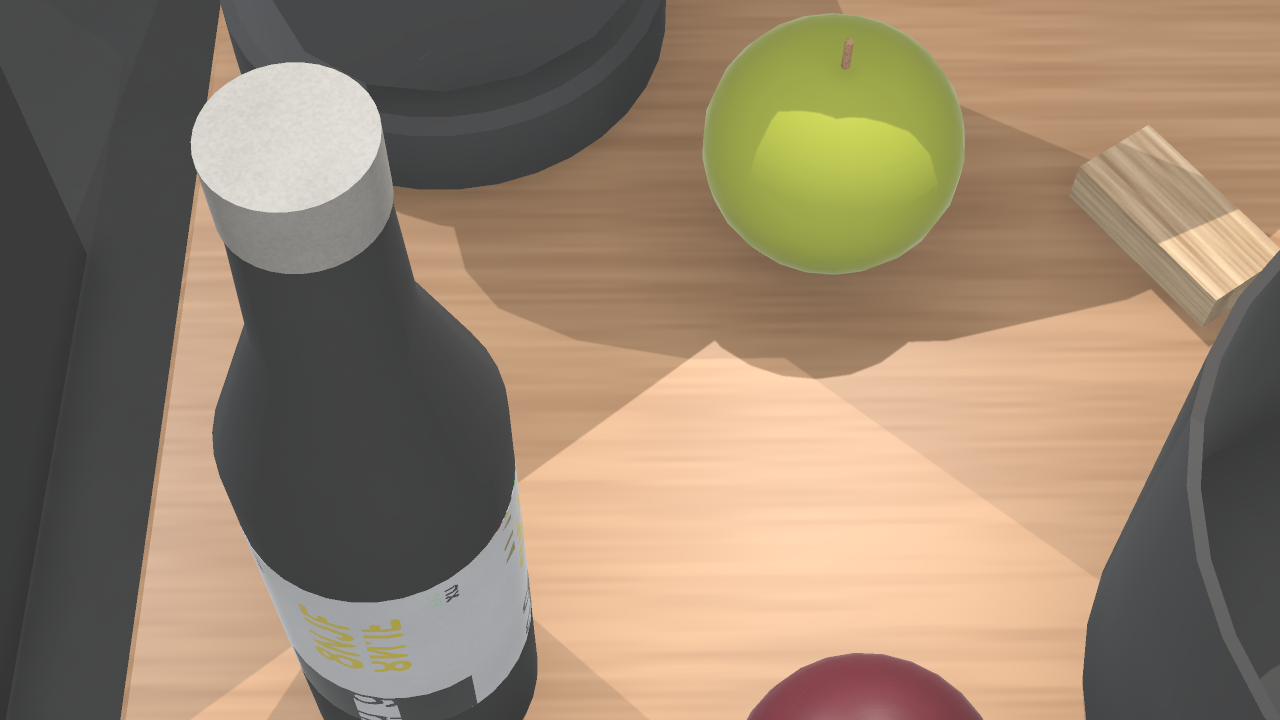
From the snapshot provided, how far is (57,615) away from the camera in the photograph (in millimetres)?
1307

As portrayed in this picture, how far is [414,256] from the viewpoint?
548mm

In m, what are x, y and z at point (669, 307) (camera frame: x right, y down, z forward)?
(0.009, -0.016, 0.540)

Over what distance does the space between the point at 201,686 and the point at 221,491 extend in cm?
5.8

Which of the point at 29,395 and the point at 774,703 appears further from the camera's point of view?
the point at 29,395

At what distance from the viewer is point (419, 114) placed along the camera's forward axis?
0.533 meters

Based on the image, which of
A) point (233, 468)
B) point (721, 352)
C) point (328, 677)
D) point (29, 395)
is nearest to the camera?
point (233, 468)

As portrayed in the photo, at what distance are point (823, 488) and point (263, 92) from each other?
0.262m

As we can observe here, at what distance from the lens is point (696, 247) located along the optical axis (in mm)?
551

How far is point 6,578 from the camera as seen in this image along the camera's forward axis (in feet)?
4.168

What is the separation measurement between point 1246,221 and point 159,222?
3.668ft

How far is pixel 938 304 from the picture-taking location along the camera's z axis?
1.774 ft

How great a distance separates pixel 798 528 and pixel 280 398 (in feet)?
0.701

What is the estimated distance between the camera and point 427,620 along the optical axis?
1.244ft

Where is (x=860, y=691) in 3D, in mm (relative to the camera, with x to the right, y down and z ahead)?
(51, 77, 411)

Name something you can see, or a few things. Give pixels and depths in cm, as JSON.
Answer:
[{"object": "block", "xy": [1173, 223], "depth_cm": 53.8}]

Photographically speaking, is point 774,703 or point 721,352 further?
point 721,352

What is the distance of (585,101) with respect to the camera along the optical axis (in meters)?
0.546
